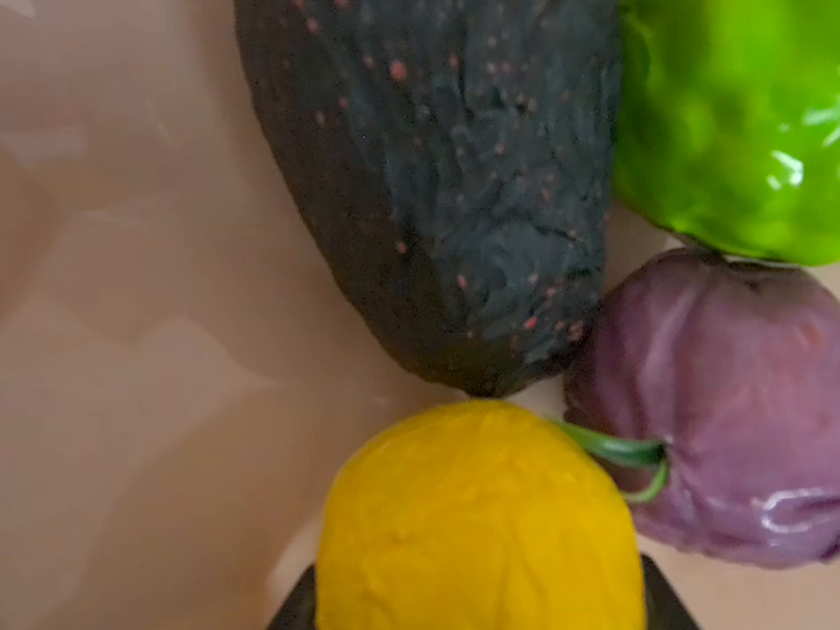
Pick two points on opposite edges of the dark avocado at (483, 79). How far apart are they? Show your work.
Real span ≈ 5.0 cm
Edges: (251, 88), (619, 75)
Span in the image = √((619 - 251)² + (88 - 75)²) = 368 px
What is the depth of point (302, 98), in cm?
7.4
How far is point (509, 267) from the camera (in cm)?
8.1
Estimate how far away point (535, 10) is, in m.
0.07
